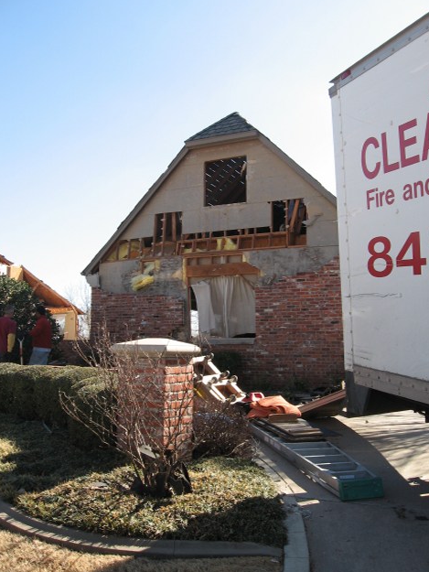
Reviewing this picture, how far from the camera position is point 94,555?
3785 millimetres

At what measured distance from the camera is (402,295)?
12.7 feet

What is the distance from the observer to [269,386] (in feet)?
38.6

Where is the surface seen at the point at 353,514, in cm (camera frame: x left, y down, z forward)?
(-120, 198, 460)

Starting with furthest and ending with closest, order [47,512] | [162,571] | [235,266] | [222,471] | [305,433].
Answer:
1. [235,266]
2. [305,433]
3. [222,471]
4. [47,512]
5. [162,571]

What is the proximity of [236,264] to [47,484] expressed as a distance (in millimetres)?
8254

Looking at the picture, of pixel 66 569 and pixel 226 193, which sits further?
pixel 226 193

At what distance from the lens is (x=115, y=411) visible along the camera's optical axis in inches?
204

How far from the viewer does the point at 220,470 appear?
534 centimetres

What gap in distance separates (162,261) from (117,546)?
985 cm

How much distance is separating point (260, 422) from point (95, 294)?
25.1 ft

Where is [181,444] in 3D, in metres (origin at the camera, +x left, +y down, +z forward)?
(0.29, 1.41, 4.73)

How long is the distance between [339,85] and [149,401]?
3316 millimetres

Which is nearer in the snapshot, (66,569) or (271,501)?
(66,569)

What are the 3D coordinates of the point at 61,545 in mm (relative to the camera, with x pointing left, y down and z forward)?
(1121, 1906, 3903)

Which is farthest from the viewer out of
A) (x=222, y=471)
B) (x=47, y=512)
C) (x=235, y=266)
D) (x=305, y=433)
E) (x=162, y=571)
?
(x=235, y=266)

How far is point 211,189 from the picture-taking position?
13.9 metres

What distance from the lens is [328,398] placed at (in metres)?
8.20

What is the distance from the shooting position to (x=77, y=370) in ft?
23.6

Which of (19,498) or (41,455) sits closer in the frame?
(19,498)

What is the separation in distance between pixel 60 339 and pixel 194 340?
25.4 feet

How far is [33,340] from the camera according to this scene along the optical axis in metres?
11.0

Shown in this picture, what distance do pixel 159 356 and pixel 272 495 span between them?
1.62 m
